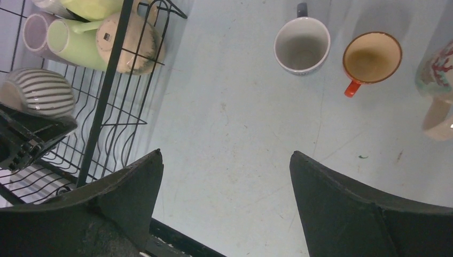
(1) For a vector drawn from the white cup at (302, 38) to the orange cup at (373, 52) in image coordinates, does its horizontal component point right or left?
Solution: Right.
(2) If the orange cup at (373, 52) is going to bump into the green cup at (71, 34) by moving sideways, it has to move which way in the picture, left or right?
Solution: Left.
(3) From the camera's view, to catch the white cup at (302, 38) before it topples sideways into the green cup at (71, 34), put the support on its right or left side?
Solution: Left.
